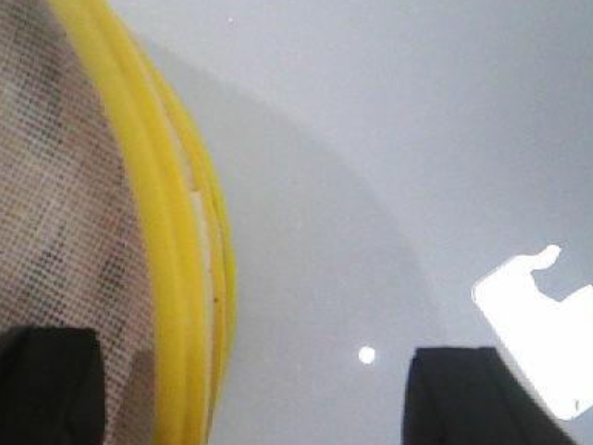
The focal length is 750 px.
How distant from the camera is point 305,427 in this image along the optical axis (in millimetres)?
248

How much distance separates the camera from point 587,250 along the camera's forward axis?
253mm

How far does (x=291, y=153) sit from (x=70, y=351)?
15.3 cm

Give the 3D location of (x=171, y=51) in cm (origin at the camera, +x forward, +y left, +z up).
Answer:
(24.4, 4.1, 5.6)

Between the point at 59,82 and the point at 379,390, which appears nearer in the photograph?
the point at 59,82

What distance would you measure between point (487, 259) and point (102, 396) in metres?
0.170

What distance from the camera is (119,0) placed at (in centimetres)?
24.3

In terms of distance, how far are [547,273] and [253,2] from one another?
131mm

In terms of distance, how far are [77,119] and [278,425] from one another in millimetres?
134

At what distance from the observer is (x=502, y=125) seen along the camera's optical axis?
251 mm

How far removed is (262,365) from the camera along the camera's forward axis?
0.247m

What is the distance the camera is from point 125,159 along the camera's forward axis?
120 mm

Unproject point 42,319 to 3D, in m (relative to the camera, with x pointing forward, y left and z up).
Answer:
(0.156, 0.053, -0.020)

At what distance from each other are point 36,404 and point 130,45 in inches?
2.37

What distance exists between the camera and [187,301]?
0.397ft

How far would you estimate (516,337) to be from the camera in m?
0.252

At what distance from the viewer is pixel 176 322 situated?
0.121 meters

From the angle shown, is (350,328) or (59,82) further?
(350,328)

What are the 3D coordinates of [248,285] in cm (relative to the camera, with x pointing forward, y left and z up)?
(24.7, 1.6, -2.1)

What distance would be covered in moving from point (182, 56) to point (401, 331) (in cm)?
11.5
